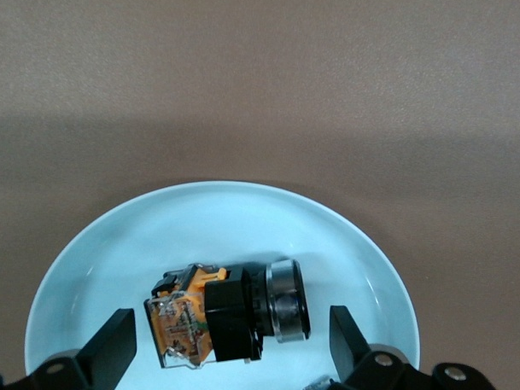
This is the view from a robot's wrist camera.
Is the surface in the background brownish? Yes, it is brownish.
Gripper needs to face the pale blue round plate at 236,219. What's the shift across and up/down (inches)? No need to be exact. Number only. Use signs: + is right and down. [0, -2]
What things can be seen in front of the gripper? A pale blue plate, a push-button switch-like part with a clear and orange body, and a brown surface.
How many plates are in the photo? There is one plate.
